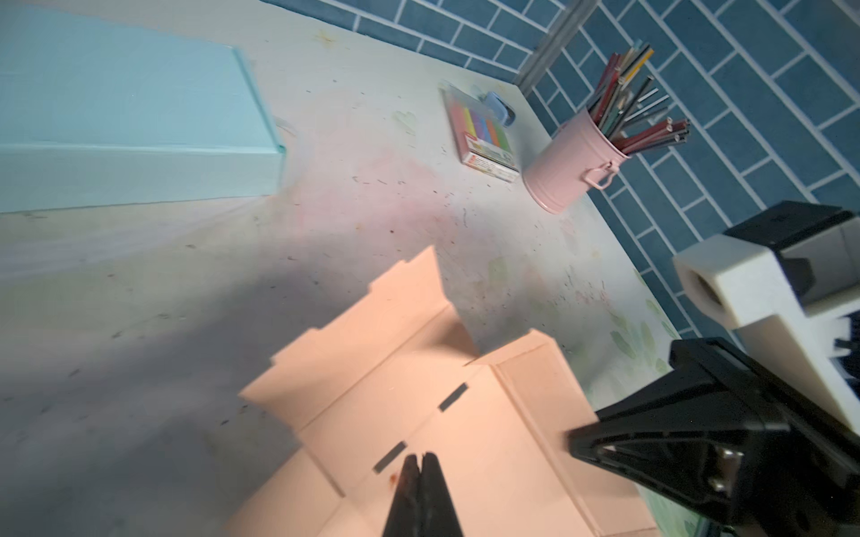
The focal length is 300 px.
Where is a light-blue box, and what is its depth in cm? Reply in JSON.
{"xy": [135, 118], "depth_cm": 17.9}
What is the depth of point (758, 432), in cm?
13.4
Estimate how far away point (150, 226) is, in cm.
19.7
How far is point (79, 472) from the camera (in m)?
0.140
